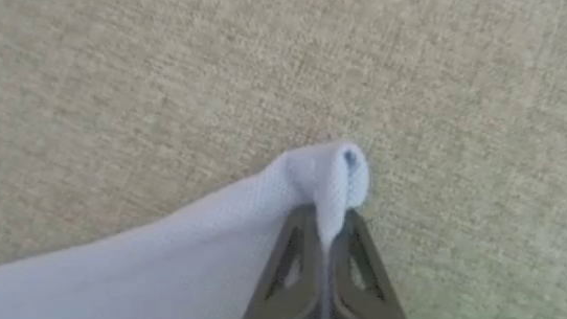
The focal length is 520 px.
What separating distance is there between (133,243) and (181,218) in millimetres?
10

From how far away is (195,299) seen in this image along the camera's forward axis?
0.322ft

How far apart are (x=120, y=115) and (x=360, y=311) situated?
0.063m

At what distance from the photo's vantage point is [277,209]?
0.101 metres

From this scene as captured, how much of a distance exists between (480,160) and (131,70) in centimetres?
7.4

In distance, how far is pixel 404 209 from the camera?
103 mm

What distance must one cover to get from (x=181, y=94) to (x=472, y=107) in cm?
6.0

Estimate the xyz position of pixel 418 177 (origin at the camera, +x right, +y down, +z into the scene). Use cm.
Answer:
(2.8, 0.4, 10.4)

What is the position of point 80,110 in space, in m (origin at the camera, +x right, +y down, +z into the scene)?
(-0.041, -0.010, 0.108)

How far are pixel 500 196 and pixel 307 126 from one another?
42 millimetres

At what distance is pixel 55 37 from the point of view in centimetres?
11.0

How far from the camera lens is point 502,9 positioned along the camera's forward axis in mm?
109

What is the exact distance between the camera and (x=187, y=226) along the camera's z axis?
0.101 m

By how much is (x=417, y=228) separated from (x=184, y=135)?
0.051 metres

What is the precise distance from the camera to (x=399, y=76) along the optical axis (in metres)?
0.107

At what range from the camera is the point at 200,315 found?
9.8 cm

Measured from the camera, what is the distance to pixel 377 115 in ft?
0.348

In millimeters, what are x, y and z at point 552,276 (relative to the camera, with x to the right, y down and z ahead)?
(54, 23, 100)
